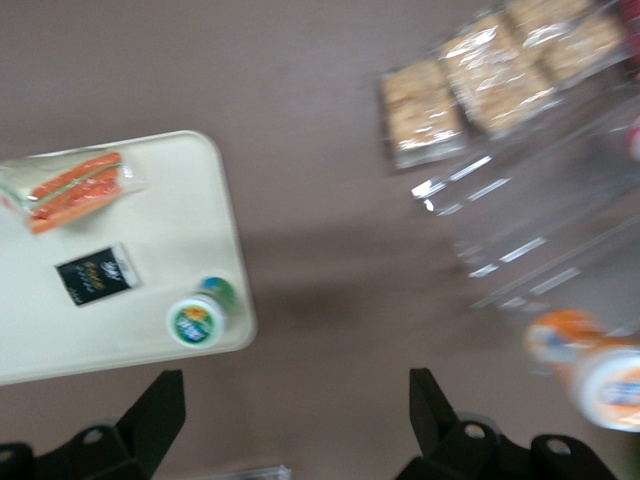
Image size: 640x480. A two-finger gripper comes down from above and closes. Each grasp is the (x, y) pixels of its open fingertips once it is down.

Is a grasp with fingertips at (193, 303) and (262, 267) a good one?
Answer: No

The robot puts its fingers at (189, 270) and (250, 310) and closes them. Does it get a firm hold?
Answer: No

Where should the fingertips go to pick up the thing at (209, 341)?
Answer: [[172, 292], [232, 333]]

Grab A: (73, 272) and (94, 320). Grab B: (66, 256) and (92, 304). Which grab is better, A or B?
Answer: B

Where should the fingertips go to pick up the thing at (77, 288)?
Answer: [[69, 249], [130, 296]]

